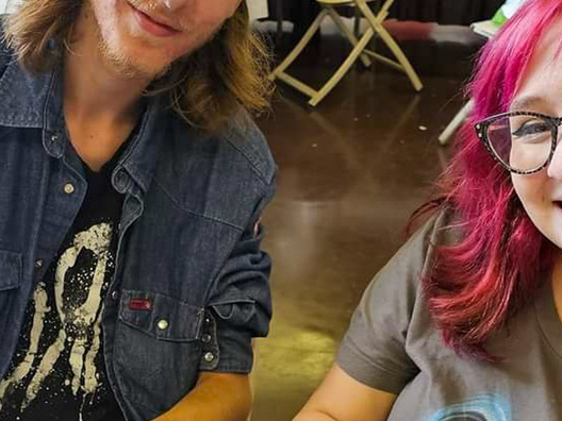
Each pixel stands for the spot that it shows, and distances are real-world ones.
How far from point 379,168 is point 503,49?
312cm

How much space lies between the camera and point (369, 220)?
367cm

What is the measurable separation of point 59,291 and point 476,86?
668mm

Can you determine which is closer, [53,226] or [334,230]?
[53,226]

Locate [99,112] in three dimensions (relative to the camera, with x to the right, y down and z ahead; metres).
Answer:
(-0.28, -0.15, 1.33)

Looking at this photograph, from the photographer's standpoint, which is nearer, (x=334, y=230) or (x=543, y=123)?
(x=543, y=123)

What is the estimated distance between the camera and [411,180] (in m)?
4.05

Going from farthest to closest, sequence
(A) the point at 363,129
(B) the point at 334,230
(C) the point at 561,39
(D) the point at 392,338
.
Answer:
(A) the point at 363,129 > (B) the point at 334,230 > (D) the point at 392,338 > (C) the point at 561,39

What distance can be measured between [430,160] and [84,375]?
317 cm

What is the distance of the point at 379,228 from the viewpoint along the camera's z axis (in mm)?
3612

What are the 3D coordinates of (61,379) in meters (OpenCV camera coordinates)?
(-0.34, 0.26, 1.29)

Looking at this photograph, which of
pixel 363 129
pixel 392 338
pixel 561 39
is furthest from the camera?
pixel 363 129

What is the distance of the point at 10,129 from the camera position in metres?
1.25

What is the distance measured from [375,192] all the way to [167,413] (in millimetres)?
2771

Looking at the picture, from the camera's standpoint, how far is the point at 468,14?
5525 mm

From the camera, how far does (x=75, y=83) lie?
132 centimetres

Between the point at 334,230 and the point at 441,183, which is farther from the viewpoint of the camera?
the point at 334,230

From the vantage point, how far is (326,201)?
382 centimetres

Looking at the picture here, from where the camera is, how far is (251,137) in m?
1.40

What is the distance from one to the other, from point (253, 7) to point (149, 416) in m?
3.03

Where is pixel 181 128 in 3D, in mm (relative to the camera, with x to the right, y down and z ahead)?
(-157, -129, 1363)

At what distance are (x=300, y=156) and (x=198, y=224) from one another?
2.94m

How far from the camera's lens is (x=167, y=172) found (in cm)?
134
